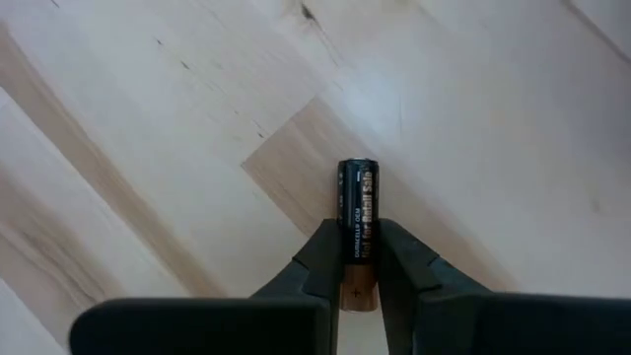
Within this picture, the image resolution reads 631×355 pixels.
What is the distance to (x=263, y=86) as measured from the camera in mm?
116

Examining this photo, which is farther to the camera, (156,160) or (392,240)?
(156,160)

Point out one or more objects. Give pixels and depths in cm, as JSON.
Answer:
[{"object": "dark battery", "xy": [359, 222], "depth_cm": 10.0}]

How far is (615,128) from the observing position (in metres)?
0.12

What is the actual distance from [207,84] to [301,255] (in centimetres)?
7.5

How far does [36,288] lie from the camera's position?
10.9 centimetres

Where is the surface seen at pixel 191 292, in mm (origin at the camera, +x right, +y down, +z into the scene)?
(-44, 39, 110)

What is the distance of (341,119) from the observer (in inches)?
4.57

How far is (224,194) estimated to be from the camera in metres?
0.11

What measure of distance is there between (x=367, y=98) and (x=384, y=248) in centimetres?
5.7

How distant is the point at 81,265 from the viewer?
11.0cm

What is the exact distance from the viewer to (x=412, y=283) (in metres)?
0.06

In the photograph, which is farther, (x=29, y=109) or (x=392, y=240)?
(x=29, y=109)

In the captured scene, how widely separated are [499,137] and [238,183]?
9.7 centimetres

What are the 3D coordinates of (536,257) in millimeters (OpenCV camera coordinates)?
(78, 29, 114)

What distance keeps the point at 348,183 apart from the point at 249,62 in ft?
0.19

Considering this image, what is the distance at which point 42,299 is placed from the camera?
108 mm
